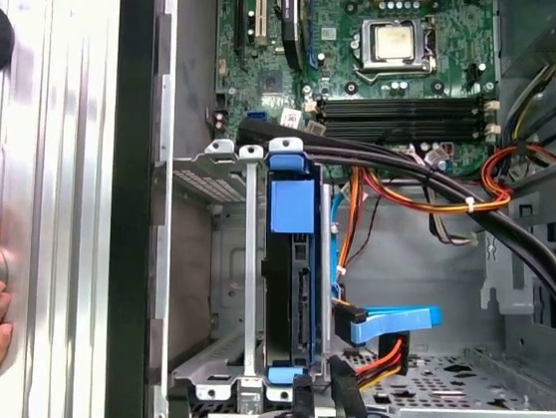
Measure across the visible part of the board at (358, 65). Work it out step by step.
Actual size: about 24.5 cm
Endpoints: (217, 65), (494, 65)
Apparent size = 494 - 217 = 277 px
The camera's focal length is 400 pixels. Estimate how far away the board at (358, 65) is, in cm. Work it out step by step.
Distance = focal length * actual size / apparent size = 400 * 24.5 / 277 = 35.4 cm
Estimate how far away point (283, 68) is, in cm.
35.2
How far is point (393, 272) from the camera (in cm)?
35.0
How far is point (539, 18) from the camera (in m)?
0.29
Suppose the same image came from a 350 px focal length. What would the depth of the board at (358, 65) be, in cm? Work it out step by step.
Distance = focal length * actual size / apparent size = 350 * 24.5 / 277 = 31.0 cm
